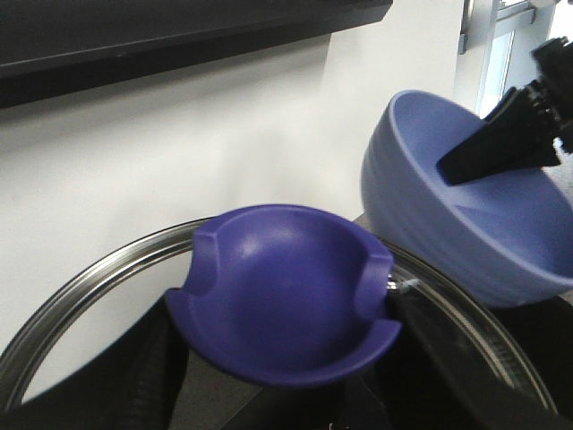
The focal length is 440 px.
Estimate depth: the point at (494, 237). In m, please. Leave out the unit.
0.312
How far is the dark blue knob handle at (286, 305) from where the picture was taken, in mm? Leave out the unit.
116
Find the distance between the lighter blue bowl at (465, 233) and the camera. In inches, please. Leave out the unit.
8.7
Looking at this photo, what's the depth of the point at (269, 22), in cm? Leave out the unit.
34.9
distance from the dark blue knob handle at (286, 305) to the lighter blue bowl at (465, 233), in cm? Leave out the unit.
13.8
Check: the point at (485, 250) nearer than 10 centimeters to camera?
Nope
